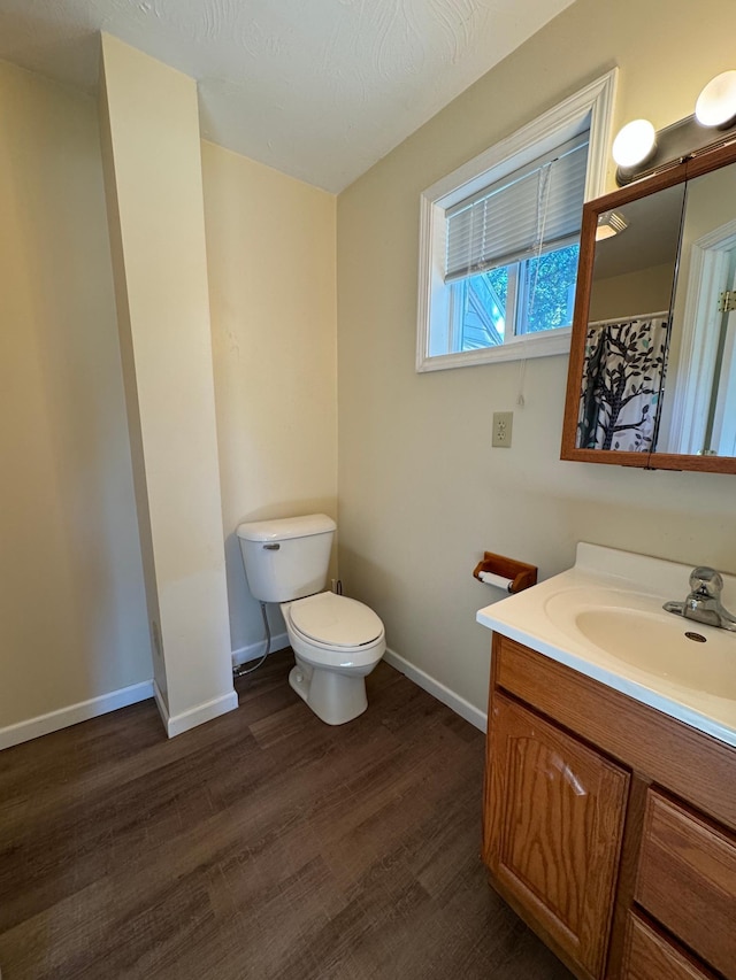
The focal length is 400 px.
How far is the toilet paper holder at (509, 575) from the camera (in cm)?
143.5
